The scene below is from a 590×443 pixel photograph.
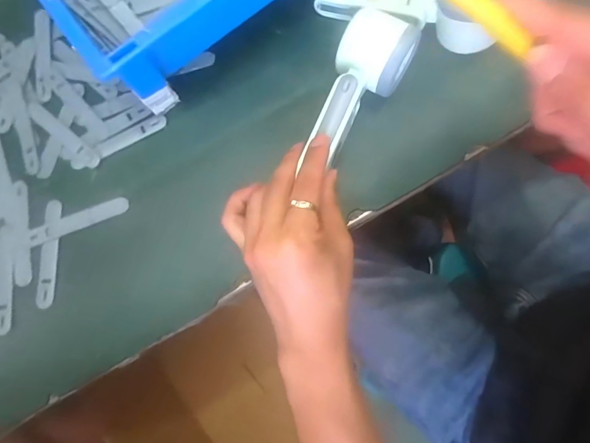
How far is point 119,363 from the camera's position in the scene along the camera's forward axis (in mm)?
317

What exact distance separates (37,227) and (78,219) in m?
0.037

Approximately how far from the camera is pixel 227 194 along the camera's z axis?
350mm

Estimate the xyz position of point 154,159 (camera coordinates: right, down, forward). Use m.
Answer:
(-0.128, -0.056, 0.354)

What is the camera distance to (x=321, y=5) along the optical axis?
0.363 meters

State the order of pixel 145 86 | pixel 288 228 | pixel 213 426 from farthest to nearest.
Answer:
pixel 213 426, pixel 145 86, pixel 288 228

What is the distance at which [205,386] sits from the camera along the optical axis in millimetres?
723

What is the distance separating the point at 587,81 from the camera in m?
0.200

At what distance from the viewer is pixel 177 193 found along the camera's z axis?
34.9 cm

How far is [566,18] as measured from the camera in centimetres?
19.4

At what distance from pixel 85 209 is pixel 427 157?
1.023 feet

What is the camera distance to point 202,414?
2.282 feet

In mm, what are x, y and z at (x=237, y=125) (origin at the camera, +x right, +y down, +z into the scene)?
(-53, -88, 356)

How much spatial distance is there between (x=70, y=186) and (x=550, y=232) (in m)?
0.546

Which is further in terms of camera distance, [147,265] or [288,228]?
[147,265]

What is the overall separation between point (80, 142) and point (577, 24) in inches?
14.86

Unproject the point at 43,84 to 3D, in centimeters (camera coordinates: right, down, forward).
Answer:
(-24.1, -13.1, 37.3)

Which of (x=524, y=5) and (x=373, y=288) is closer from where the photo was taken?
(x=524, y=5)

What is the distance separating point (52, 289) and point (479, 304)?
45.3 cm

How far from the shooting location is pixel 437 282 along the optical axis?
0.532 metres

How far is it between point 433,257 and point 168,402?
52.9cm

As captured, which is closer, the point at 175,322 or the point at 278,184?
the point at 278,184

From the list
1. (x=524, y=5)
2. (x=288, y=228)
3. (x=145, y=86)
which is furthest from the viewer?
(x=145, y=86)
